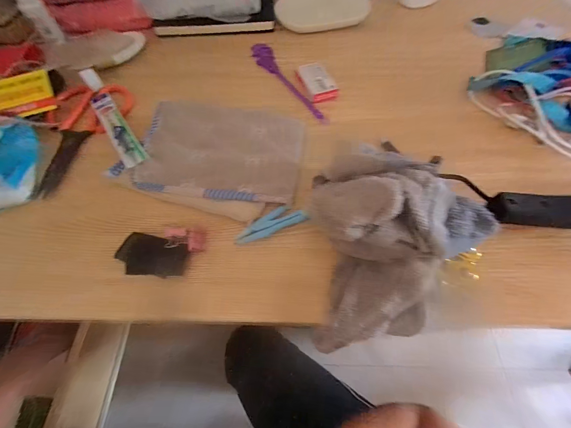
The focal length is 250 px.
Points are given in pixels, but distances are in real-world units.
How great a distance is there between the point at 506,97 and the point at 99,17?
616 millimetres

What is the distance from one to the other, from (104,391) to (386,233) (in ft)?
1.669

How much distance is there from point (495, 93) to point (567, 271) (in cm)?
23.9

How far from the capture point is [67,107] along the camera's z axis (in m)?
0.355

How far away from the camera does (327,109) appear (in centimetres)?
34.1

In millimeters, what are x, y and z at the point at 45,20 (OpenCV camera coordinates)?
(-351, -283, 373)

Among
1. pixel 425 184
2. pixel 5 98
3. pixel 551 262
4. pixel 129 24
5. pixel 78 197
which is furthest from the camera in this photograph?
pixel 129 24

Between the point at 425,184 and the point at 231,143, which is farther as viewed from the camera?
the point at 231,143

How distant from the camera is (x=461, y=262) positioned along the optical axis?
0.228 meters

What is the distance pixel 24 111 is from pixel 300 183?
0.360m

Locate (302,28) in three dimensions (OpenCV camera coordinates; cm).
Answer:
(3.0, -32.6, 44.7)

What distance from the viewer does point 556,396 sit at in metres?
0.770

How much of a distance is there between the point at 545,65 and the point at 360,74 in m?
0.226

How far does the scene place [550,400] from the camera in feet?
2.524

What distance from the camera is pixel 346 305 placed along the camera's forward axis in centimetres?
21.1

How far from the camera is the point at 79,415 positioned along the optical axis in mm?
366

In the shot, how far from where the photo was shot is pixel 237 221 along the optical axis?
0.262 metres

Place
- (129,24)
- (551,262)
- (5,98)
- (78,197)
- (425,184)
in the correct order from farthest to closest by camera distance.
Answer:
(129,24) → (5,98) → (78,197) → (551,262) → (425,184)

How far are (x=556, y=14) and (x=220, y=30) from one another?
581 mm

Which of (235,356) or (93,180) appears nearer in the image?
(93,180)

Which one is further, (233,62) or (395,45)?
(233,62)

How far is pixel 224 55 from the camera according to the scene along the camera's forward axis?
1.565ft

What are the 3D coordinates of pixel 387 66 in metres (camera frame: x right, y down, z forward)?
(0.161, -0.234, 0.402)
